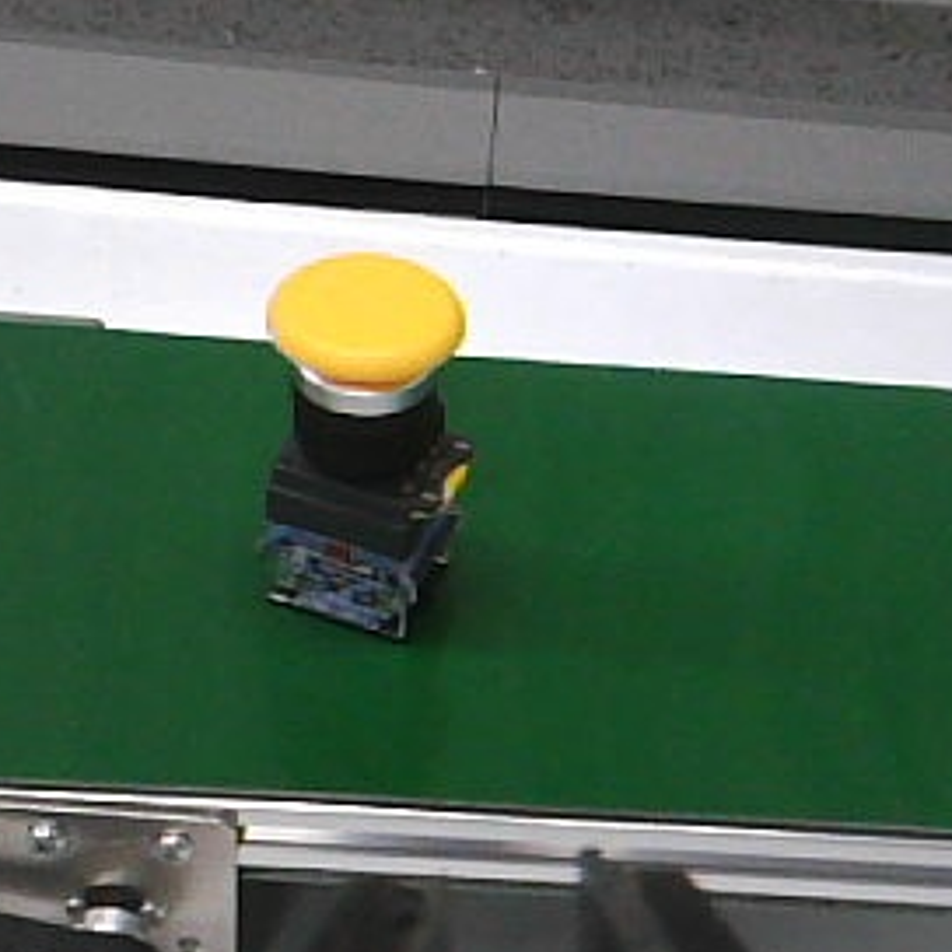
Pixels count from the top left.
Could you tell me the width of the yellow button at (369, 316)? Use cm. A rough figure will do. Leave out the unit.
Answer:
4
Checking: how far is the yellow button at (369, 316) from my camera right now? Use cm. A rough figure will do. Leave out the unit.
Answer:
33
